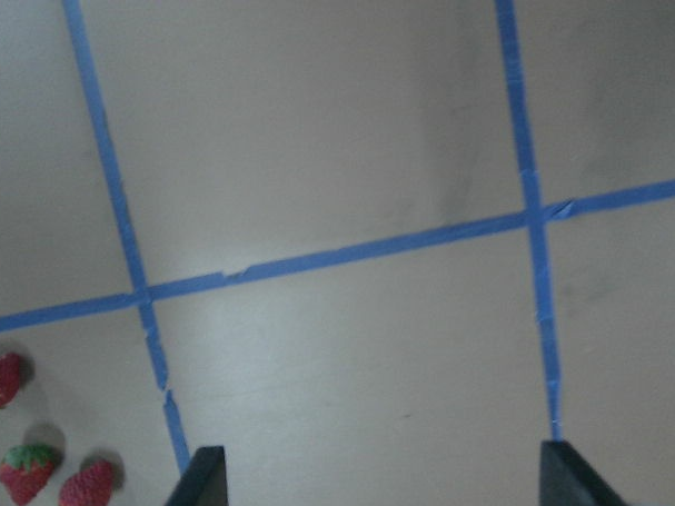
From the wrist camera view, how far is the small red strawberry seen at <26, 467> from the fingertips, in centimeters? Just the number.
27.9
